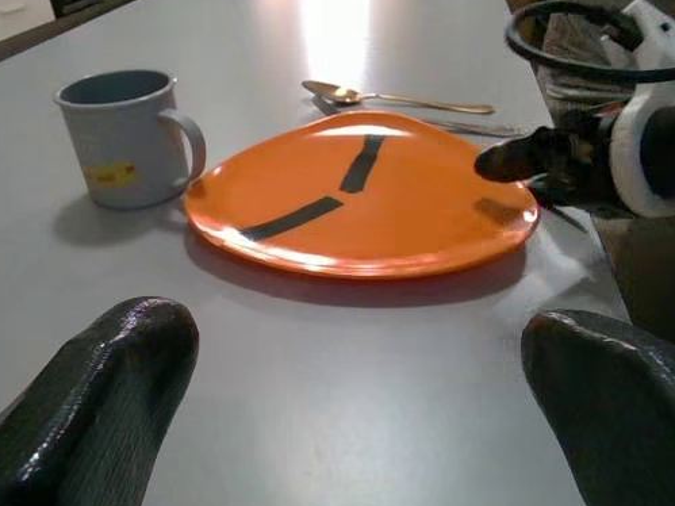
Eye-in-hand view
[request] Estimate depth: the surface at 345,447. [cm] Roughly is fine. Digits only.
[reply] 22
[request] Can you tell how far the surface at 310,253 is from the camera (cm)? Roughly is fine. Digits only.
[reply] 33
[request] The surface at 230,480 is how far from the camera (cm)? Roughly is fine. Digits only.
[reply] 21
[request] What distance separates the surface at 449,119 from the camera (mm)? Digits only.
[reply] 506
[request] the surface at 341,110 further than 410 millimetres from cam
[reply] Yes
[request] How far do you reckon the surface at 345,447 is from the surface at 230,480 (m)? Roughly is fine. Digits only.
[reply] 0.05
